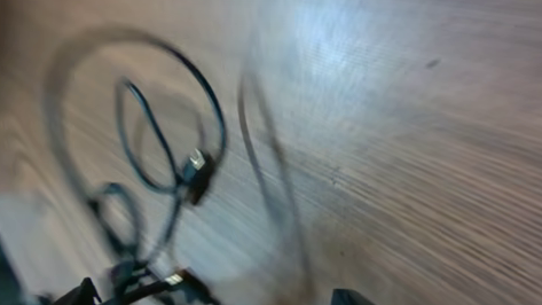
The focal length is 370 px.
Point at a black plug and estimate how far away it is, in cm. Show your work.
Location: (199, 169)
Edge pixels: (187, 200), (206, 151)
Apparent size = √((206 − 187)² + (200 − 151)²) = 53 px
Physical size ≈ 4.6 cm
Distance = focal length × physical size ÷ apparent size = 370 × 4.6 ÷ 53 = 32.1 cm
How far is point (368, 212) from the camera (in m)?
0.214
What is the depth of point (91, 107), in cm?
44.6
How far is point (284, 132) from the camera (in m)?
0.253
